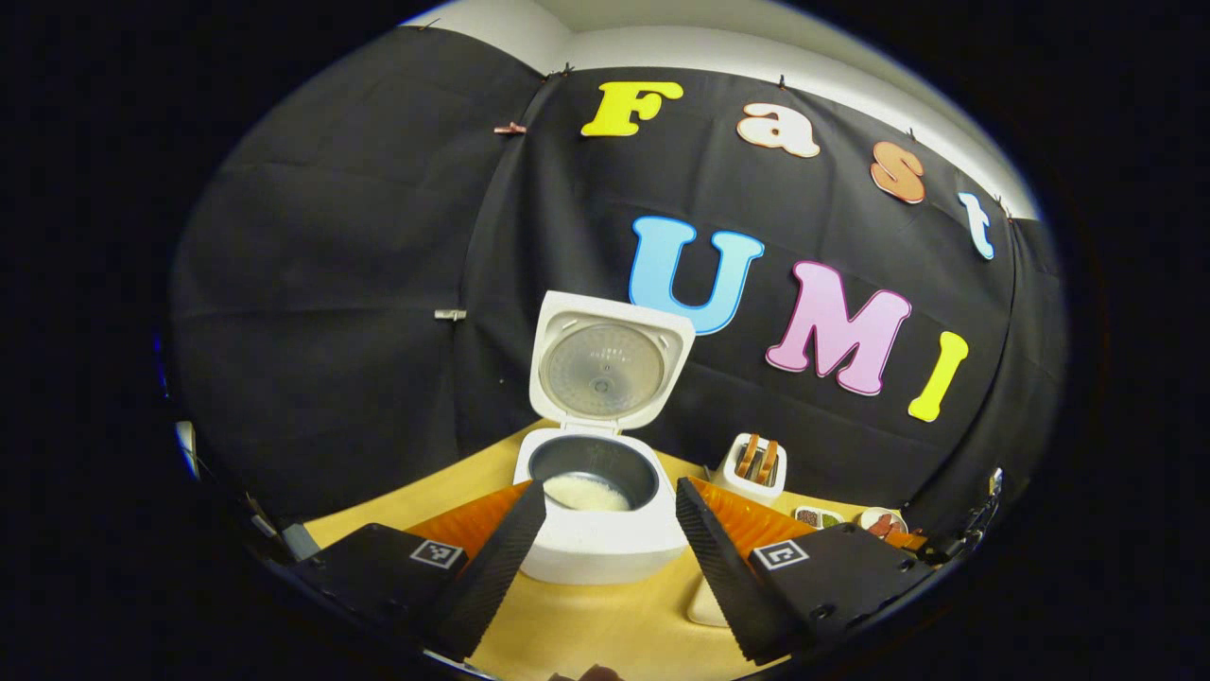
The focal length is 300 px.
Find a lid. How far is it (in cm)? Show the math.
Pixel: (611, 346)
Edges: (533, 351), (675, 379)
Apparent size = √((675 − 533)² + (379 − 351)²) = 145 px
Physical size ≈ 24.0 cm
Distance = focal length × physical size / apparent size = 300 × 24.0 / 145 = 49.7 cm
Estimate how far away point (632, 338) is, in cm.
45.7
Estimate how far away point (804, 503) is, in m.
0.551
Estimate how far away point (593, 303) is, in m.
0.423
